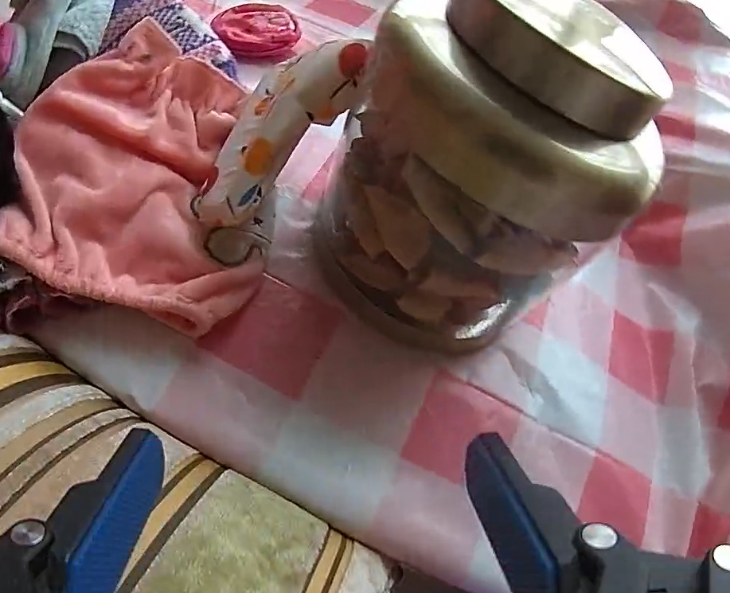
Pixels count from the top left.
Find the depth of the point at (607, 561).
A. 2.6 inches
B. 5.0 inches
A.
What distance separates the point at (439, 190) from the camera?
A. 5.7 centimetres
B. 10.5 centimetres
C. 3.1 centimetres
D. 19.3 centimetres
D.
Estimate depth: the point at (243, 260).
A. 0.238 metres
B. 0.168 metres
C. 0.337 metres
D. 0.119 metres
A.
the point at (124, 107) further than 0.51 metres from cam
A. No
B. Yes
A.
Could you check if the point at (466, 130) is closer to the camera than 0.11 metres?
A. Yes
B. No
B.
